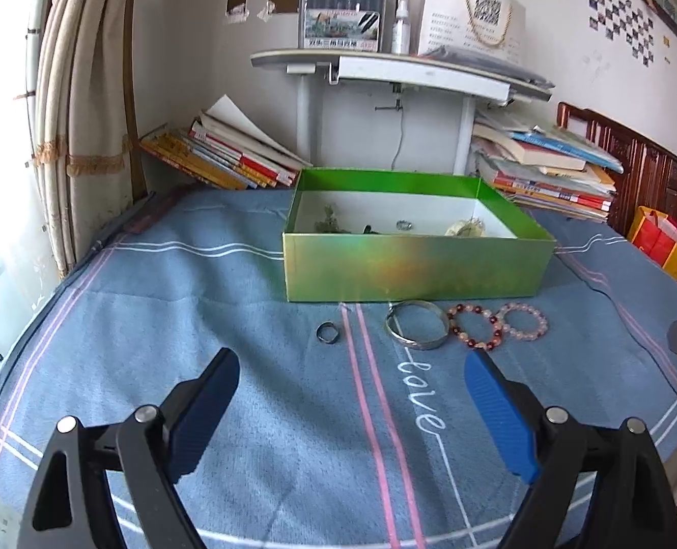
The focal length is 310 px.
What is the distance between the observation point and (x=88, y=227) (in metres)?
0.337

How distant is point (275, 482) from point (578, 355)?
287 mm

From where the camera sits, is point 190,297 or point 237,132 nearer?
point 190,297

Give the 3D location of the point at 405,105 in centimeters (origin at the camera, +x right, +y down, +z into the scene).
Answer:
(14.6, -37.3, 61.1)

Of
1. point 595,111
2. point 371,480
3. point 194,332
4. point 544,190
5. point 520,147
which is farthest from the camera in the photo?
point 595,111

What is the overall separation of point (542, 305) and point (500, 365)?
121 millimetres

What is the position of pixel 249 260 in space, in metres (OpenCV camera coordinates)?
(-0.103, -0.016, 0.351)

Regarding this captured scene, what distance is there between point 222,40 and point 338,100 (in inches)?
11.60

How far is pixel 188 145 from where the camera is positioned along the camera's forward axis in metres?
0.480

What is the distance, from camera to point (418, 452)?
175 millimetres

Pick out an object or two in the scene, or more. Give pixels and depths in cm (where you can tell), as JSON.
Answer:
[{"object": "pale pink bead bracelet", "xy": [524, 322]}, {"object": "curtain", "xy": [76, 95]}, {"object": "silver bangle", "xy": [417, 332]}, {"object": "green box", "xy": [417, 268], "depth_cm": 27.9}, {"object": "white shelf", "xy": [391, 70], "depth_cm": 33.1}, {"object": "dark ring", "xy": [328, 333]}]

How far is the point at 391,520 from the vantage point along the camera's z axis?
137 mm

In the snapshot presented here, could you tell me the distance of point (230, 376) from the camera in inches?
4.07

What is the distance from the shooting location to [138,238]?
0.392 meters

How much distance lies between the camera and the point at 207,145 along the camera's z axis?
1.568 feet

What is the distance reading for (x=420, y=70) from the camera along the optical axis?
0.332 meters

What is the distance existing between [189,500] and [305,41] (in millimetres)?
582

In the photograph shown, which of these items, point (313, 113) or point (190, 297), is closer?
point (190, 297)
